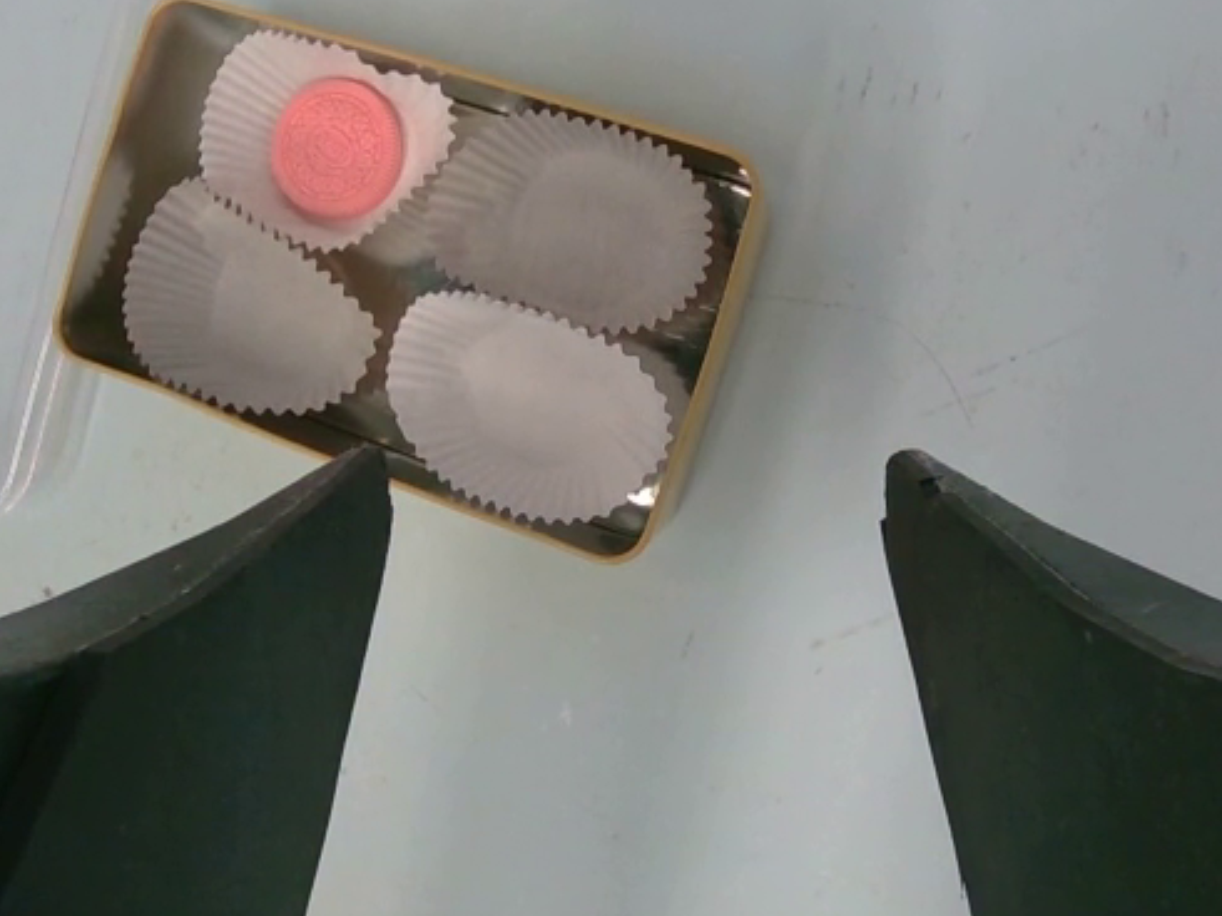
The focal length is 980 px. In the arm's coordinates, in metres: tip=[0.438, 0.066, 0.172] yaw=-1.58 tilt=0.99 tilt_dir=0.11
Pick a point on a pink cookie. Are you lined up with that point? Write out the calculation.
Pink cookie: at (339, 135)
Where the gripper would land, going straight down: (728, 458)
Gap right in the image: about -0.118 m
Gap up in the image: about 0.100 m
Image right, in the arm's axes = (cos(yaw), sin(yaw)) = (cos(-1.58), sin(-1.58)) = (-0.009, -1.000)
Image up, in the arm's axes = (-sin(yaw), cos(yaw)) = (1.000, -0.009)
Move = gap right * image right + gap up * image up = -0.118 * (-0.009, -1.000) + 0.100 * (1.000, -0.009) = (0.101, 0.117) m
Goal = tip + move = (0.438, 0.066) + (0.101, 0.117) = (0.539, 0.183) m
Length of the move = sqrt(0.101^2 + 0.117^2) = 0.155 m
Lined up (within 0.02 m)? 0.155 >= 0.02, so no
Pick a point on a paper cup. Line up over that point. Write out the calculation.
Paper cup: at (521, 409)
Where the gripper would land, going straight down: (728, 458)
Gap right in the image: about -0.059 m
Gap up in the image: about 0.014 m
Image right, in the arm's axes = (cos(yaw), sin(yaw)) = (cos(-1.58), sin(-1.58)) = (-0.009, -1.000)
Image up, in the arm's axes = (-sin(yaw), cos(yaw)) = (1.000, -0.009)
Move = gap right * image right + gap up * image up = -0.059 * (-0.009, -1.000) + 0.014 * (1.000, -0.009) = (0.015, 0.059) m
Goal = tip + move = (0.438, 0.066) + (0.015, 0.059) = (0.453, 0.125) m
Length of the move = sqrt(0.015^2 + 0.059^2) = 0.061 m
Already lined up (within 0.02 m)? 0.061 >= 0.02, so no
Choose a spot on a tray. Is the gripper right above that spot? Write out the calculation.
Tray: at (190, 31)
Where the gripper would land, going straight down: (728, 458)
Gap right in the image: about -0.158 m
Gap up in the image: about 0.130 m
Image right, in the arm's axes = (cos(yaw), sin(yaw)) = (cos(-1.58), sin(-1.58)) = (-0.009, -1.000)
Image up, in the arm's axes = (-sin(yaw), cos(yaw)) = (1.000, -0.009)
Move = gap right * image right + gap up * image up = -0.158 * (-0.009, -1.000) + 0.130 * (1.000, -0.009) = (0.131, 0.157) m
Goal = tip + move = (0.438, 0.066) + (0.131, 0.157) = (0.569, 0.223) m
Length of the move = sqrt(0.131^2 + 0.157^2) = 0.204 m
Lined up (within 0.02 m)? 0.204 >= 0.02, so no
